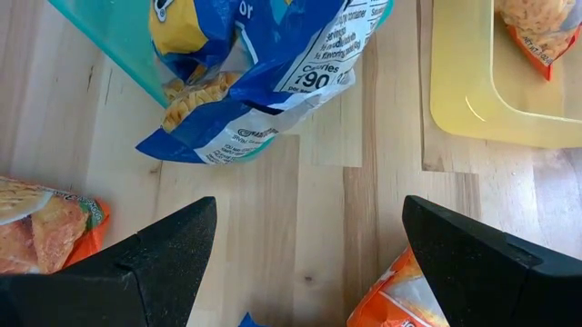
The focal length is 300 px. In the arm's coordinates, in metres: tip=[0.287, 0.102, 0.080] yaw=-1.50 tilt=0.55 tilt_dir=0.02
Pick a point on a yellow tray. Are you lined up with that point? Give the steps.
Yellow tray: at (496, 103)
Spot straight below the gripper: (300, 216)
Error right in the picture: about 0.097 m
Error up in the picture: about 0.057 m
Picture right, in the arm's axes = (cos(yaw), sin(yaw)) = (cos(-1.50), sin(-1.50)) = (0.071, -0.997)
Picture up, in the arm's axes = (-sin(yaw), cos(yaw)) = (0.997, 0.071)
Move = error right * picture right + error up * picture up = 0.097 * (0.071, -0.997) + 0.057 * (0.997, 0.071) = (0.064, -0.093) m
Target = tip + move = (0.287, 0.102) + (0.064, -0.093) = (0.351, 0.009) m
Length of the move = sqrt(0.064^2 + (-0.093)^2) = 0.113 m
Lined up (within 0.02 m)? 0.113 >= 0.02, so no
